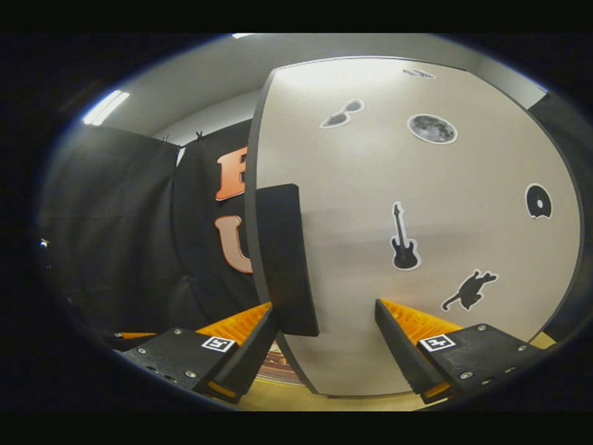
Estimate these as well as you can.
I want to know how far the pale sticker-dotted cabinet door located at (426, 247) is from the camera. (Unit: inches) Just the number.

5

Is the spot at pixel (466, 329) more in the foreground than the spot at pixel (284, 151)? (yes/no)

yes

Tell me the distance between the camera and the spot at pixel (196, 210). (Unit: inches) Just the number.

26

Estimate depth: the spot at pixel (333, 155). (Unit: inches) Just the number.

6

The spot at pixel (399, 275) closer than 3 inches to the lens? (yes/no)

no

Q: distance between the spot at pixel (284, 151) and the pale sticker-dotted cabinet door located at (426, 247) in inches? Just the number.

6

